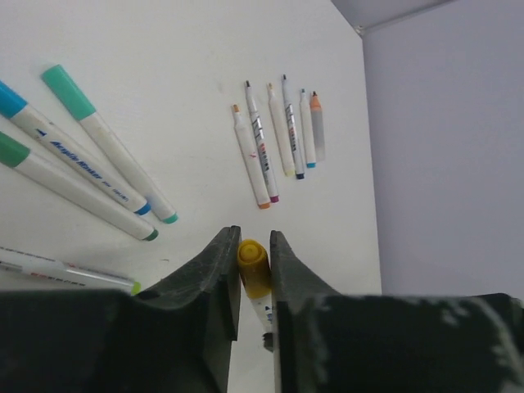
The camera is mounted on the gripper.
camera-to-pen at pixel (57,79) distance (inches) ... 7.0
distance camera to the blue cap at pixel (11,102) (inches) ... 6.3
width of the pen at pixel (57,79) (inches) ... 0.5
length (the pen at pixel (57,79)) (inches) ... 4.8
